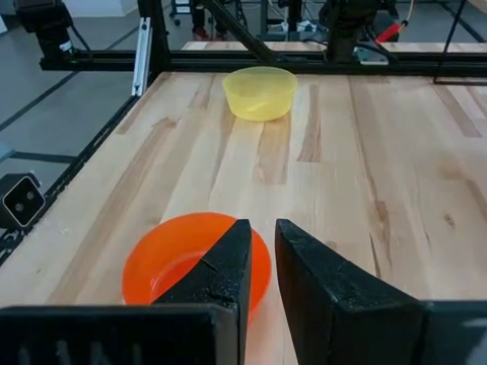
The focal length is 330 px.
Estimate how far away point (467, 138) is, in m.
0.453
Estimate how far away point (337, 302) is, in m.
0.061
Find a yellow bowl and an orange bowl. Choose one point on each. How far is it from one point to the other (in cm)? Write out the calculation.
Yellow bowl: pixel (261, 86), depth ≈ 55.9 cm
Orange bowl: pixel (170, 248), depth ≈ 30.9 cm
Gap across the image ≈ 24.5 cm
Depth gap = 55.9 - 30.9 = 25.0 cm
Distance = sqrt(gap across the image^2 + depth gap^2) = sqrt(24.5^2 + 25.0^2) = 35.0 cm
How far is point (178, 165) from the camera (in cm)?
44.0
